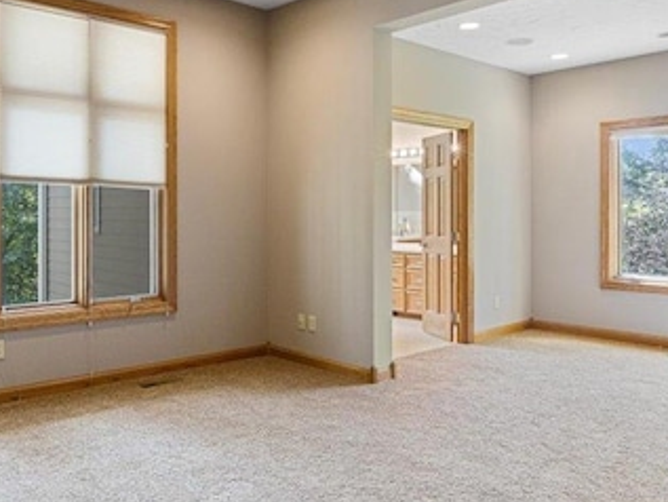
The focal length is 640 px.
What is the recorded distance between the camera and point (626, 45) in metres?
6.00

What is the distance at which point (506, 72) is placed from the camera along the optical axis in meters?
6.88

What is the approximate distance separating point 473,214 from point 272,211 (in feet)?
6.95

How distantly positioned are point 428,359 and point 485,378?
73 centimetres

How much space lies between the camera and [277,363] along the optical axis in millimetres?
5166

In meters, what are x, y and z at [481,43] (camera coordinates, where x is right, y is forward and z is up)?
(1.31, 5.82, 1.88)

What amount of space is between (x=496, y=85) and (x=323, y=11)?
8.46 feet

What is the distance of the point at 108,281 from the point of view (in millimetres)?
4571

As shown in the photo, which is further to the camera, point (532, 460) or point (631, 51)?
point (631, 51)

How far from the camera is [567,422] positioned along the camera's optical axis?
3940 millimetres

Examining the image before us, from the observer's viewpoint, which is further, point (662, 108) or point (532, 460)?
point (662, 108)

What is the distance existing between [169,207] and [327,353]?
164 cm

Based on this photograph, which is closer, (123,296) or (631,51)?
(123,296)

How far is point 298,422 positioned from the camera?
12.4 feet

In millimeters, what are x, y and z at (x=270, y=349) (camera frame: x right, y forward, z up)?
(-544, 5427, -812)

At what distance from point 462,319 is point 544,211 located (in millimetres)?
1688

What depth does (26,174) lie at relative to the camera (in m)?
3.96

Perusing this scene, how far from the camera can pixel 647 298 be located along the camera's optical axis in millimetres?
6486

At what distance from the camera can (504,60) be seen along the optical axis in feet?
21.2

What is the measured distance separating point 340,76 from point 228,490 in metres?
3.08

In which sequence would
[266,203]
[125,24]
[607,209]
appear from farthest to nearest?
[607,209], [266,203], [125,24]

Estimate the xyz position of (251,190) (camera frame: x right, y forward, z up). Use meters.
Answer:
(-0.69, 5.28, 0.50)

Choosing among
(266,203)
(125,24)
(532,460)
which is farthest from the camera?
(266,203)
